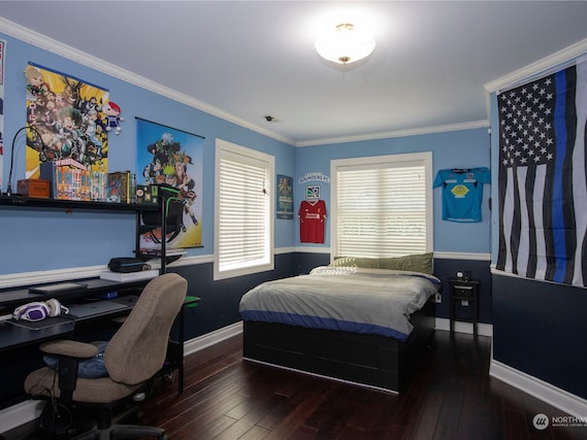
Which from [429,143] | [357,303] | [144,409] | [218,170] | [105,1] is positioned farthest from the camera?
[429,143]

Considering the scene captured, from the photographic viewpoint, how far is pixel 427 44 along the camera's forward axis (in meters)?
2.76

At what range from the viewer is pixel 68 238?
108 inches

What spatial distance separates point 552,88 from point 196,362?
378cm

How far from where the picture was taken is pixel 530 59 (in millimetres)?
3035

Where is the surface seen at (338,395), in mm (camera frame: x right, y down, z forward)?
(349, 1357, 2974)

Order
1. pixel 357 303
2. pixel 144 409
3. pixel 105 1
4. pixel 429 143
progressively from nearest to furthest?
1. pixel 105 1
2. pixel 144 409
3. pixel 357 303
4. pixel 429 143

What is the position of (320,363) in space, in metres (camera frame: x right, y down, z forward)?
(0.23, 1.23, 3.29)

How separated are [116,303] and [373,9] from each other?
2493 mm

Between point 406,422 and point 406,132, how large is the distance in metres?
3.69

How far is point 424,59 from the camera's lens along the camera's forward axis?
3003mm

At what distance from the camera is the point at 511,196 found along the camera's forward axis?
3325 millimetres

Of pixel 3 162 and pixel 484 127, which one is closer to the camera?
pixel 3 162

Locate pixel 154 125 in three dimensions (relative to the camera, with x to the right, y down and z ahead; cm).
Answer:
(-128, -87, 346)

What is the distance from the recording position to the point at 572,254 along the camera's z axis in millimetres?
2772

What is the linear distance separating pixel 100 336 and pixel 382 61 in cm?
312

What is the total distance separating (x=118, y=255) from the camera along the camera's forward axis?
310cm

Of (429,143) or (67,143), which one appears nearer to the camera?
(67,143)

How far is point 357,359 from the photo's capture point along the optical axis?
3.14 m

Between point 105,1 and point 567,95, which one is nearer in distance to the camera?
point 105,1

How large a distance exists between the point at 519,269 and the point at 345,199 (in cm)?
274

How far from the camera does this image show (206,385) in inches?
122

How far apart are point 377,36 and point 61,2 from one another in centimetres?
199
